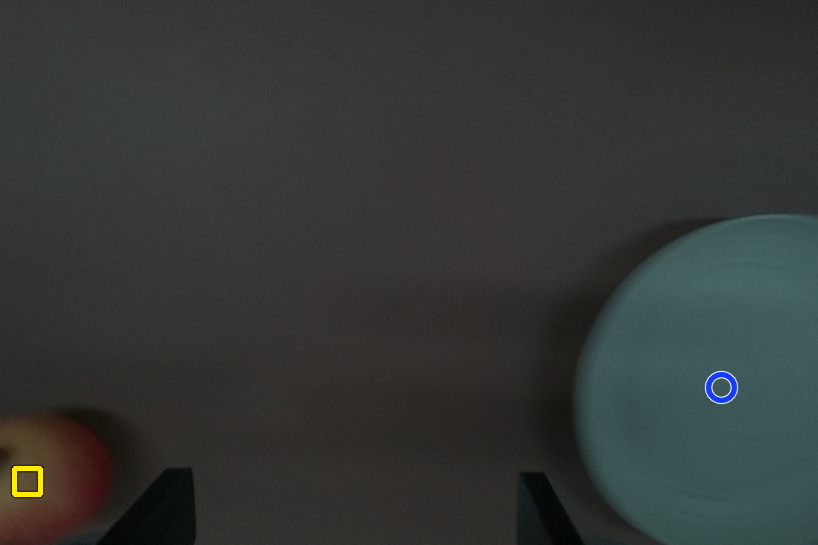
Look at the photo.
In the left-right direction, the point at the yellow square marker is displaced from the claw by 19.4cm left.
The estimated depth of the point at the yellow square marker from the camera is 30.3cm.
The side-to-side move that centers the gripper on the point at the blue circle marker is 22.8cm right.
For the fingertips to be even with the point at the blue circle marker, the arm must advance 19.5cm.
